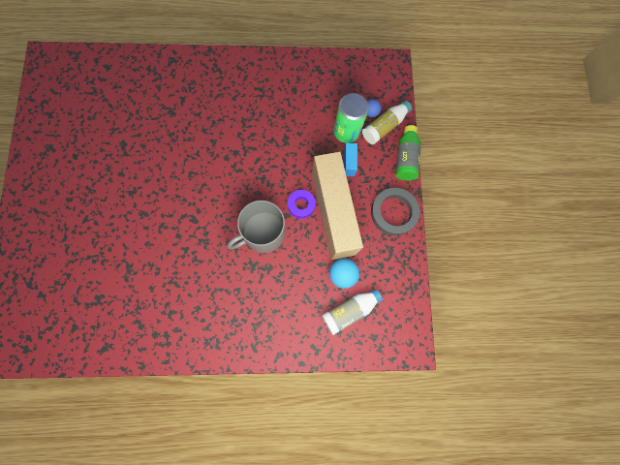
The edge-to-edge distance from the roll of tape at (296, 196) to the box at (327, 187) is 8 mm.
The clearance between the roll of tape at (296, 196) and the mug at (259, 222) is 29 mm.
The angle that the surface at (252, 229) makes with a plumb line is 90 degrees.
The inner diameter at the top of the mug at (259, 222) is 93 mm.
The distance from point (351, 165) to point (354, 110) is 122 mm.
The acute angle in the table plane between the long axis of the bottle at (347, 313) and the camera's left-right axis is 29 degrees.
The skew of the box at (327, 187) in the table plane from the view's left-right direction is 78 degrees.
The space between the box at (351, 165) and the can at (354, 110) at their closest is 19 mm.
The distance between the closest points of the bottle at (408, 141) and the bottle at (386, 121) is 18 mm.
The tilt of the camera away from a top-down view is 13 degrees.
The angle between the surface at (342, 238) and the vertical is 90 degrees.
